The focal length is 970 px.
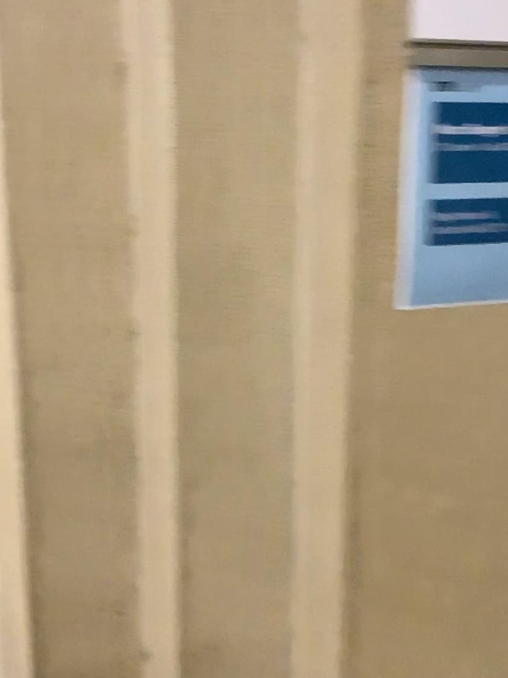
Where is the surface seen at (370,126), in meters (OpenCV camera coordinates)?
(0.14, -0.25, 1.12)

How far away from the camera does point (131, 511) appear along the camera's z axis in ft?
4.89

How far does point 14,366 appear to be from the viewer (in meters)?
1.42

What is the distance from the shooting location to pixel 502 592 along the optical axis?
133 cm

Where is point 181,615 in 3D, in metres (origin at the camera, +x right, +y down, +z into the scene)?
(-0.10, 0.39, 1.37)

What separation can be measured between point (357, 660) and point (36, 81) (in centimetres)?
88

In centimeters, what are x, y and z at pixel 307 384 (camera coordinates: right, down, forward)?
(7, 6, 129)

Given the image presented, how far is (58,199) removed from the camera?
4.42 feet

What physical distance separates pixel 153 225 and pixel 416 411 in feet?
1.42

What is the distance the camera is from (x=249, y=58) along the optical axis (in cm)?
122

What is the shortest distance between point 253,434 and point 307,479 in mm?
98

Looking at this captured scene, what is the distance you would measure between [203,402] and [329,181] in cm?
34

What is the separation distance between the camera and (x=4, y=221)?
4.38 feet

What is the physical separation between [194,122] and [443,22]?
32cm

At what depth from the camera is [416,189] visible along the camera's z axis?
45.3 inches

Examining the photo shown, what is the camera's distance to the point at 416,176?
1.15m

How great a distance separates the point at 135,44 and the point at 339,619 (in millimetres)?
799

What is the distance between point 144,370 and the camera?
4.63 feet
